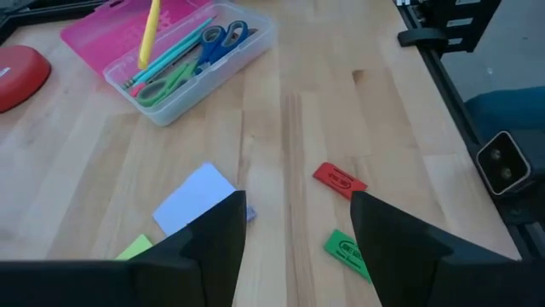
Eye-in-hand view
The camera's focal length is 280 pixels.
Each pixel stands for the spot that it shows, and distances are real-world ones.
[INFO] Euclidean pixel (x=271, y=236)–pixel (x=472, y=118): 0.244 m.
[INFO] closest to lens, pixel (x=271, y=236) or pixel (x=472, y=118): Pixel (x=271, y=236).
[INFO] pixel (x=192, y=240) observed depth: 0.067 m.
